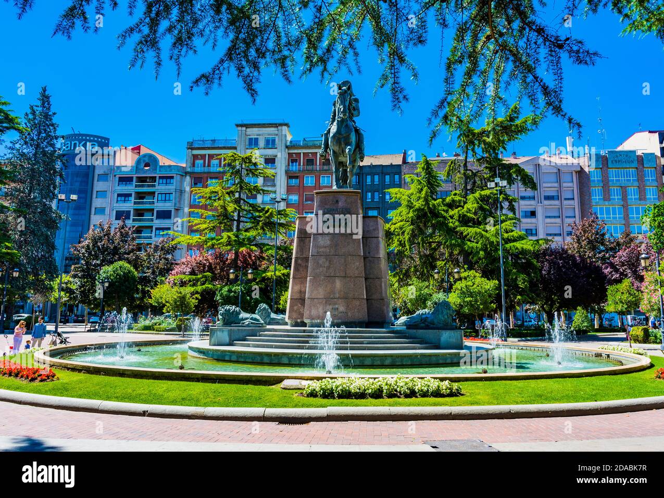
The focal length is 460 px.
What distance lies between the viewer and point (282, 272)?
3486cm

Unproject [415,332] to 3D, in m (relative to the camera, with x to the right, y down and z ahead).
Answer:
(2.60, 2.59, 14.24)

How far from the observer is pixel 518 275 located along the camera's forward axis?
111 feet

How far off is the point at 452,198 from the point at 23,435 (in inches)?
1353

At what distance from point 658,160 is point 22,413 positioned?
8219 centimetres

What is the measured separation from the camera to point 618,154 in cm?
6847

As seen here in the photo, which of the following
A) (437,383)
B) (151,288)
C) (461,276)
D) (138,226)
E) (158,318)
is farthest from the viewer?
(138,226)

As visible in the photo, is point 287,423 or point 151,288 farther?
point 151,288

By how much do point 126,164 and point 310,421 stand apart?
79.8 meters

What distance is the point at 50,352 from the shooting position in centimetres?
1385

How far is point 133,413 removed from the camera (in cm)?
715

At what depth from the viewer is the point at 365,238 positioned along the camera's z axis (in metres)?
16.5

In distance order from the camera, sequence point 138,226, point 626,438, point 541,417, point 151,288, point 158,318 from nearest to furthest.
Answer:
point 626,438
point 541,417
point 158,318
point 151,288
point 138,226

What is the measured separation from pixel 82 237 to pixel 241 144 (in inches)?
1093

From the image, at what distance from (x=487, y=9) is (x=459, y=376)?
727 centimetres

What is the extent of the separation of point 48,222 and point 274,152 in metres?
34.0

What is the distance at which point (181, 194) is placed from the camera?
72935 mm

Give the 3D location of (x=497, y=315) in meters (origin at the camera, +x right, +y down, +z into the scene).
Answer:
(13.65, 5.53, 37.96)

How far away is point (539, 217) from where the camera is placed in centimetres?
6822

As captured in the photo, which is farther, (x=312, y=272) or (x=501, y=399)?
(x=312, y=272)

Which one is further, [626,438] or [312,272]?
[312,272]

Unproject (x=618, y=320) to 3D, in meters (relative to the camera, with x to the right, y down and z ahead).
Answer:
(39.51, 9.81, 63.24)

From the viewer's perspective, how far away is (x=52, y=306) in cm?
7110
